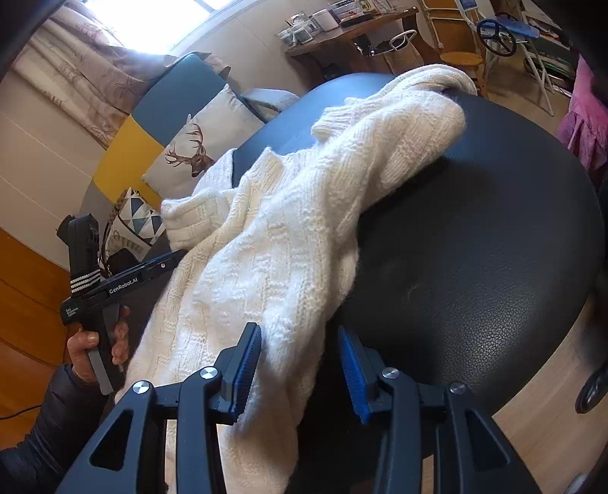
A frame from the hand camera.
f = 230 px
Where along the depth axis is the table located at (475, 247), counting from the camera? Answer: 12.3 centimeters from the camera.
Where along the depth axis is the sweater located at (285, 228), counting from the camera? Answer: 13.8 centimeters from the camera.
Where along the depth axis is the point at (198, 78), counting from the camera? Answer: 69.2 centimeters from the camera.
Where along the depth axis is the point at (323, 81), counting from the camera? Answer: 102.4 centimeters from the camera.
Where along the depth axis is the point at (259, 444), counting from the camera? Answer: 9.7 centimeters from the camera.
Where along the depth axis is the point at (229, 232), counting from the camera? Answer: 24.2 centimeters from the camera.
